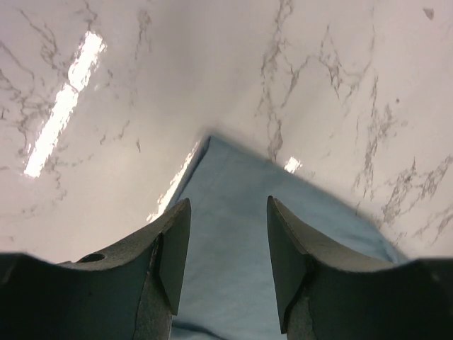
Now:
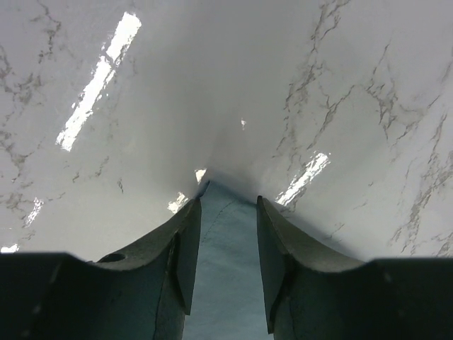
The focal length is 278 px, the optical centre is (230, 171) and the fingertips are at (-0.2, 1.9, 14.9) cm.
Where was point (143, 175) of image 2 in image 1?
[156, 134]
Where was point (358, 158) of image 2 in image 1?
[319, 114]
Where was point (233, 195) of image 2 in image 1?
[229, 149]
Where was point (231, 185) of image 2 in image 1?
[226, 140]
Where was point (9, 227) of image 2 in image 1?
[45, 188]
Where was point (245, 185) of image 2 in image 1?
[238, 139]
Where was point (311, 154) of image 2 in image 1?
[284, 112]
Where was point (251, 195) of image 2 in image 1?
[242, 149]
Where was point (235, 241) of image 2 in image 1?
[233, 192]
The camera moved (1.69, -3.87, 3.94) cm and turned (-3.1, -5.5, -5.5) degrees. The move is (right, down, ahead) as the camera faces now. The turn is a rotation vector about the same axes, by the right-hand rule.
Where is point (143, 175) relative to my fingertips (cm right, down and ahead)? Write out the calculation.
In image 1: (156, 134)
Lens distortion: small
Without the rotation = (156, 134) rotated by (3.1, 5.5, 5.5) degrees = (188, 114)
Disparity in y = 114 − 175 = -61 px
Pixels from centre = 114 − 171 = -57 px
Depth = (focal length × move down − pixels from centre × move ahead) ÷ disparity = (278 × (-3.87) − (-57) × 3.94) ÷ (-61) = (-1075.86 − (-224.58)) ÷ (-61) = -851.28 ÷ (-61) = 14.0 cm
Right of the camera = (x − centre x) × depth ÷ focal length = (143 − 230) × 14.0 ÷ 278 = -4.4 cm
Down from the camera = (y − centre y) × depth ÷ focal length = (175 − 171) × 14.0 ÷ 278 = 0.2 cm
Offset = (right, down, depth) − fingertips = (-4.4, 0.2, 14.0) − (-0.2, 1.9, 14.9) = (-4.2, -1.7, -0.9) cm
Would the fingertips close on that exact spot? maybe
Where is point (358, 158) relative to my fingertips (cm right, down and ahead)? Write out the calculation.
In image 1: (319, 114)
Lens distortion: small
Without the rotation = (319, 114) rotated by (3.1, 5.5, 5.5) degrees = (357, 106)
Disparity in y = 106 − 158 = -52 px
Pixels from centre = 106 − 171 = -65 px
Depth = (focal length × move down − pixels from centre × move ahead) ÷ disparity = (278 × (-3.87) − (-65) × 3.94) ÷ (-52) = (-1075.86 − (-256.1)) ÷ (-52) = -819.76 ÷ (-52) = 15.8 cm
Right of the camera = (x − centre x) × depth ÷ focal length = (358 − 230) × 15.8 ÷ 278 = 7.3 cm
Down from the camera = (y − centre y) × depth ÷ focal length = (158 − 171) × 15.8 ÷ 278 = -0.7 cm
Offset = (right, down, depth) − fingertips = (7.3, -0.7, 15.8) − (-0.2, 1.9, 14.9) = (7.5, -2.6, 0.9) cm
Would the fingertips close on that exact spot? no
